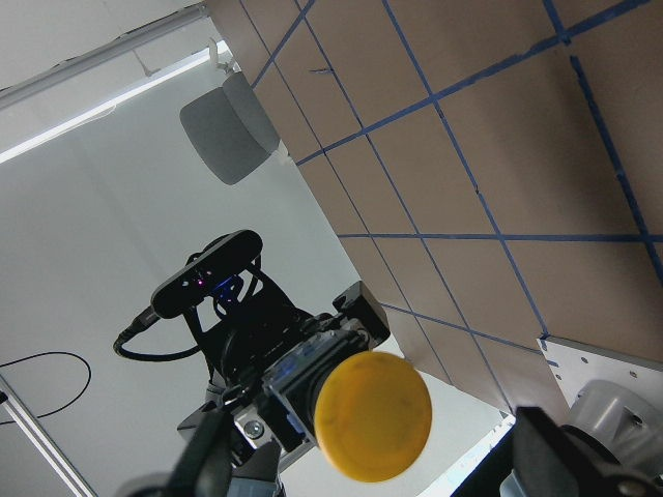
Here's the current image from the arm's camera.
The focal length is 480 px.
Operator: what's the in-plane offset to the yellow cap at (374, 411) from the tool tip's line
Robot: 1 mm to the right and 5 mm up
